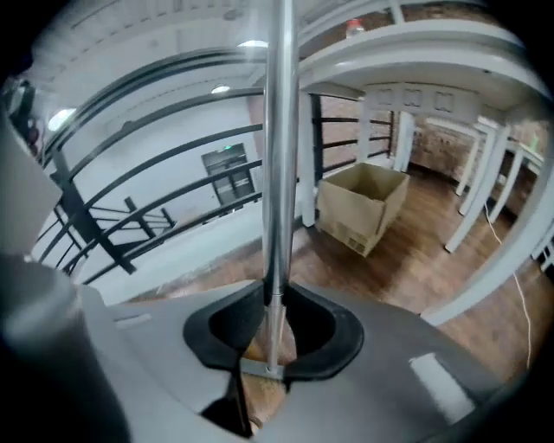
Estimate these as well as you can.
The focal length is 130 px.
### Find how much deeper the spot at pixel (x=284, y=258) is than the spot at pixel (x=279, y=168) in this image. I need it in centimeters.
Roughly 2.2 cm.

### What's the z-distance of the cardboard box at pixel (x=363, y=205) from the camera? I need it in centimeters.
It's 39.1 cm away.

### For this image, determine the depth of the spot at pixel (x=391, y=265). I need it in centimeters.
Its depth is about 42.9 cm.

### What's the length of the vector from the cardboard box at pixel (x=363, y=205) to the spot at pixel (x=279, y=168)? I need it in centimeters.
They're about 42.9 cm apart.

### Give me the range from the camera to the spot at pixel (x=255, y=163). I need it in centimeters.
62.4 cm.

### How far apart are the spot at pixel (x=284, y=258) and the spot at pixel (x=391, y=265) in real space, point to point? I need it in centimeters.
Straight line: 60.2 cm.

